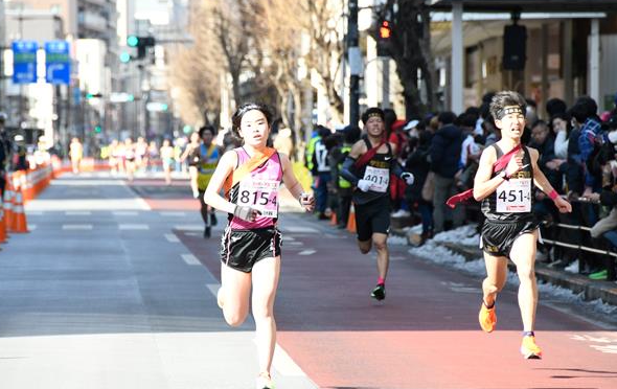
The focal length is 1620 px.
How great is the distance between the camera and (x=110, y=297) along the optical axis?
15488 millimetres

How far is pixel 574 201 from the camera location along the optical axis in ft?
56.2

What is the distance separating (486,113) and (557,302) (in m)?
4.23

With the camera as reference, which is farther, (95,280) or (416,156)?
(416,156)

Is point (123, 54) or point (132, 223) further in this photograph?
point (123, 54)

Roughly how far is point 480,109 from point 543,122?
3561 mm

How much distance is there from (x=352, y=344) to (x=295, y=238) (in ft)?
47.4

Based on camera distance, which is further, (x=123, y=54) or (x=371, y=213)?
(x=123, y=54)

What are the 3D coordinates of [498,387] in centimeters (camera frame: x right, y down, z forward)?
(113, 115, 969)

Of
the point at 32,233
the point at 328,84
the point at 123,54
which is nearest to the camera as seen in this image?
the point at 32,233

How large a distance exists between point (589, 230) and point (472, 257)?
428 cm

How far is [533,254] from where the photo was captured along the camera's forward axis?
35.6ft

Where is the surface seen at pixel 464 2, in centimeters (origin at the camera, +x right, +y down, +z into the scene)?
(334, -410, 3465)

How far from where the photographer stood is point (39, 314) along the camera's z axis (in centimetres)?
1396

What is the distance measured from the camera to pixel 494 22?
4116 cm

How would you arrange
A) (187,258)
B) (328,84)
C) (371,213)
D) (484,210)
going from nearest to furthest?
(484,210)
(371,213)
(187,258)
(328,84)

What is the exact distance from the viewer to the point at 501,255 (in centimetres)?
1115

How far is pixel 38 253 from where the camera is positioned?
22203mm

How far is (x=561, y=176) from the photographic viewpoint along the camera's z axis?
18.1 m

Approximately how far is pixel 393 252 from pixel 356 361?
40.4 feet

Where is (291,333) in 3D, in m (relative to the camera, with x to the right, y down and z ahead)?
(-0.13, 1.08, 12.63)

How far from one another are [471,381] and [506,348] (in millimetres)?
1774

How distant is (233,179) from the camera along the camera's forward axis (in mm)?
9404
